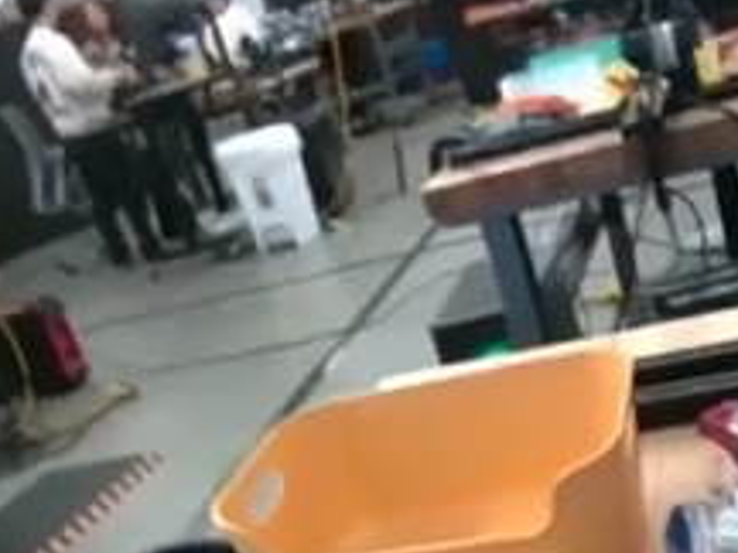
- Please tell me whether pixel (339, 319) or pixel (227, 305) is farther from the camera.
A: pixel (339, 319)
B: pixel (227, 305)
- B
- Depth reading at pixel (363, 223)?
A: 2.98m
B: 11.63m
C: 1.51m
D: 5.89m
- D
- How much farther into the scene does pixel (59, 271) lie than pixel (63, 390)?
A: 0.74m
B: 1.58m
- B
- How far away from the viewer does pixel (213, 233) sit?
A: 6.22m
B: 1.43m
C: 2.98m
- A
- Please give distance of pixel (8, 165) from pixel (63, 390).
A: 1.55m
B: 1.08m
- A
- Estimate the distance between the camera and pixel (8, 165).
A: 2.69m
B: 12.08m
C: 1.27m
D: 5.70m
- D
- Judging from the image, how far is pixel (339, 319) from pixel (227, 305)?
A: 0.18m
B: 0.93m
C: 0.31m
D: 0.54m
- B
